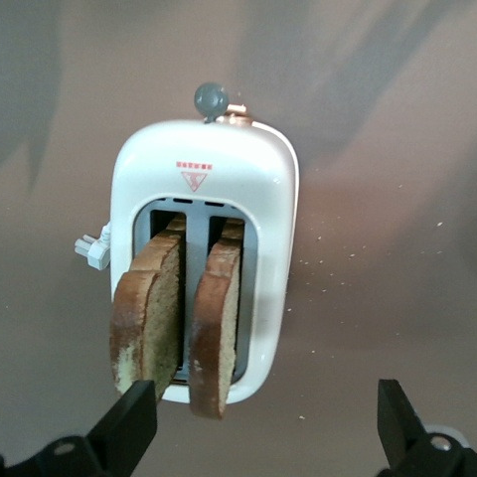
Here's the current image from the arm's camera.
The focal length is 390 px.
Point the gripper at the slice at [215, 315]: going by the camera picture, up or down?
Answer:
In the wrist camera image, pointing straight at the slice at [215, 315] requires the gripper to move up.
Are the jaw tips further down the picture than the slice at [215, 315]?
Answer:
Yes.
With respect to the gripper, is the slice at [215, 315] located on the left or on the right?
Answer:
To grasp the slice at [215, 315], the jaws have to slide left.
